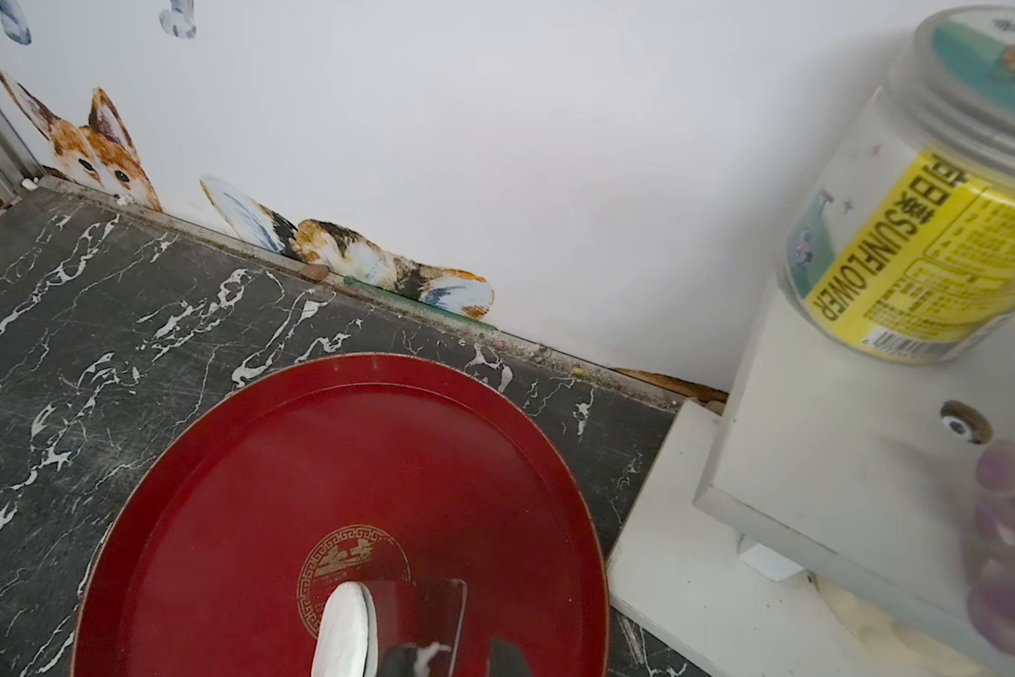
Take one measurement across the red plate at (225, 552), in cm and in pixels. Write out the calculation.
Actual size ≈ 30.7 cm
Opposite edges: (75, 639), (596, 536)
Apparent size = √((596 - 75)² + (639 - 536)²) = 531 px
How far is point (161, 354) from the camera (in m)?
0.419
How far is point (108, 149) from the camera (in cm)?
49.8
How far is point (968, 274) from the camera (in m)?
0.165
